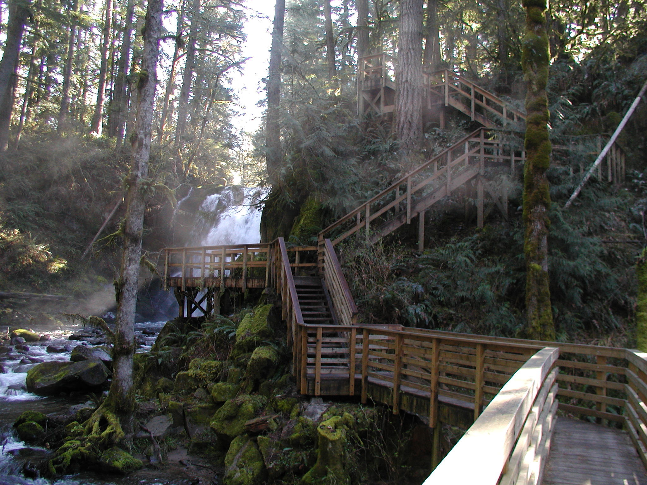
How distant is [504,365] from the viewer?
526 centimetres

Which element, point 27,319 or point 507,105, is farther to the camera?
point 27,319

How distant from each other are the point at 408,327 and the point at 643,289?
3.97 metres

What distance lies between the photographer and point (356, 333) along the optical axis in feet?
23.8

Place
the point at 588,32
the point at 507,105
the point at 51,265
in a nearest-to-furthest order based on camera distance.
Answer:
the point at 507,105 → the point at 588,32 → the point at 51,265

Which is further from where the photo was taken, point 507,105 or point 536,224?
point 507,105

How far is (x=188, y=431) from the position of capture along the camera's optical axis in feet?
27.6

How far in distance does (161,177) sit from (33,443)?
19.9 ft

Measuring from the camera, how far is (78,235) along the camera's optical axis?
23453 mm

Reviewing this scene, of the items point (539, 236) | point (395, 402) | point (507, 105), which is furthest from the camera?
point (507, 105)

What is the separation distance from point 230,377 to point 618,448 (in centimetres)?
686

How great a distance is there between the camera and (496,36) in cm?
1909

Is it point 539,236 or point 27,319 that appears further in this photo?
point 27,319

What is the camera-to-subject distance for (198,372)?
9.68 m

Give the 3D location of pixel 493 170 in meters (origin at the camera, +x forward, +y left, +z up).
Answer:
(12.55, -5.10, 2.15)

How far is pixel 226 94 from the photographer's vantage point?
27.4 metres

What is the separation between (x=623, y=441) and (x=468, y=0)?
19404mm

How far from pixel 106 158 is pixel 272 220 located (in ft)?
47.8

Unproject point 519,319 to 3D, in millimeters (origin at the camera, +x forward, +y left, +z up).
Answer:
(9398, -4397, -1723)

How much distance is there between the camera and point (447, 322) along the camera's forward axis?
948 centimetres

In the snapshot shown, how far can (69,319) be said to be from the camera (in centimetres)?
850

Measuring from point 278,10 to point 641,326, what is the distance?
18153 millimetres

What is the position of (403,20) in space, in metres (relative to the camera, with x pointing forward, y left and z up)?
(15.85, -3.04, 8.38)
